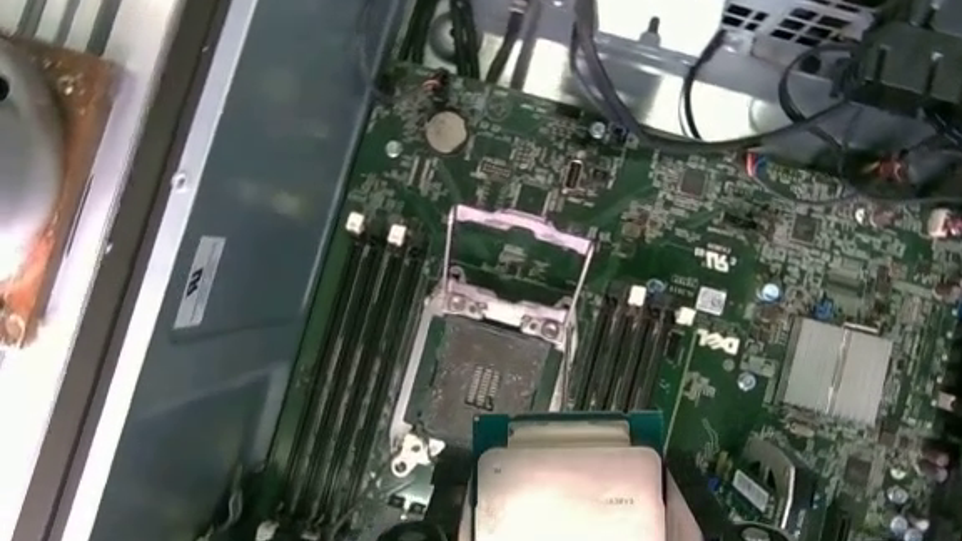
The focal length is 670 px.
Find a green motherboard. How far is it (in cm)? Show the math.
Pixel: (785, 326)
Opposite edges: (318, 287), (922, 446)
Span in pixels = √((922 − 318)² + (446 − 287)²) = 625 px
Real span ≈ 29.9 cm
Distance = focal length × real span ÷ span in pixels = 670 × 29.9 ÷ 625 = 32.1 cm
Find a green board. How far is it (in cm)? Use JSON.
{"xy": [685, 229], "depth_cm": 32.2}
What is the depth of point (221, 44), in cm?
17.8
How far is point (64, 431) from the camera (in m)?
0.169
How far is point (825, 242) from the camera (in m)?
0.321
